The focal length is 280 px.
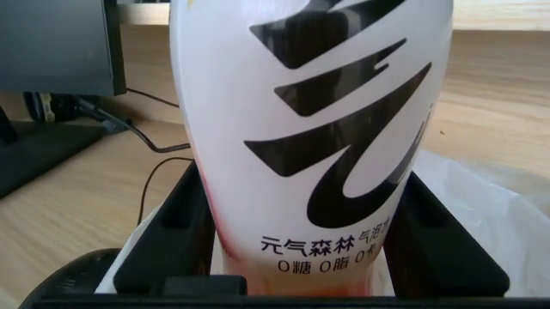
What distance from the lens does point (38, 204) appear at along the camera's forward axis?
0.938 ft

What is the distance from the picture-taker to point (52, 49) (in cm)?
25.8

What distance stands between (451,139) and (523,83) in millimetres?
78

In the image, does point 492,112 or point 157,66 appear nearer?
point 492,112

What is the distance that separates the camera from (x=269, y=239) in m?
0.072

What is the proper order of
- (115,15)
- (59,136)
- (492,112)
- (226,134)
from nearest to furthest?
(226,134) → (115,15) → (492,112) → (59,136)

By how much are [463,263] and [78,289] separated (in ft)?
0.652

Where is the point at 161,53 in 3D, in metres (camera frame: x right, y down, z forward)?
(-0.155, -0.138, 0.387)

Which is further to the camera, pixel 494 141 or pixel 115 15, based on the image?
pixel 494 141

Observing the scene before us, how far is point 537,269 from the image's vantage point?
0.490ft

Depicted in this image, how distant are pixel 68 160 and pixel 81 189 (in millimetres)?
79

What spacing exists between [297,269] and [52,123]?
20.12 inches

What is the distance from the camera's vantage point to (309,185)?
2.49 inches

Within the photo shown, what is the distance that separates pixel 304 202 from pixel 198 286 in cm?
3.0

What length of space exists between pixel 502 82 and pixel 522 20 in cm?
12.7

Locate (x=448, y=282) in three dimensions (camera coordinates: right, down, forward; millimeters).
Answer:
(40, 30, 64)

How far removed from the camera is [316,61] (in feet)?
0.165

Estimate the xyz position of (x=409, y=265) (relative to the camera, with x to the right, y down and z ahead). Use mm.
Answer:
(38, 32, 79)

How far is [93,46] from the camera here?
249 mm

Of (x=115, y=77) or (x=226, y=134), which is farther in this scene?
(x=115, y=77)

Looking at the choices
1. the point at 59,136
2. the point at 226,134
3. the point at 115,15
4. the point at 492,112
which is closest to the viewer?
the point at 226,134

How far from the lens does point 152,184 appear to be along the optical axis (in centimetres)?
31.1

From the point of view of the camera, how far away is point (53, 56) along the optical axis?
259 millimetres
